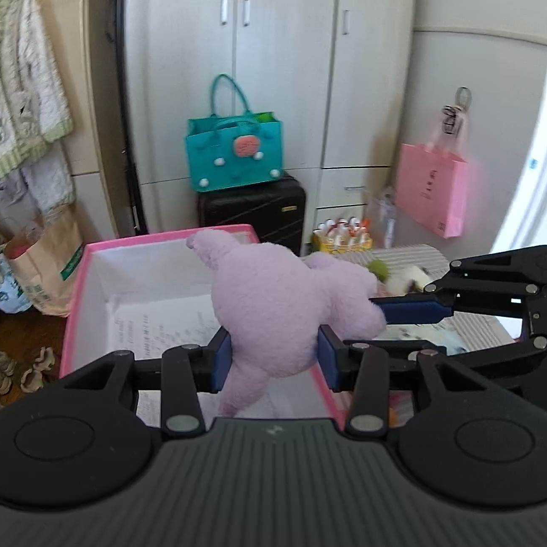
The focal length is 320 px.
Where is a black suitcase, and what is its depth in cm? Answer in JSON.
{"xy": [254, 211], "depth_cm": 98.8}
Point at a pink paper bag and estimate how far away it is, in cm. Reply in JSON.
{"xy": [431, 189], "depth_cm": 96.4}
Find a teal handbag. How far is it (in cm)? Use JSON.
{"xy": [235, 152], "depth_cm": 88.5}
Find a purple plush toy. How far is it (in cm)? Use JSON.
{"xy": [271, 295], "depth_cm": 14.8}
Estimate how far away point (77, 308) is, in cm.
25.6
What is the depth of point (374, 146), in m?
1.22
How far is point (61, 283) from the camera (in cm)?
92.5
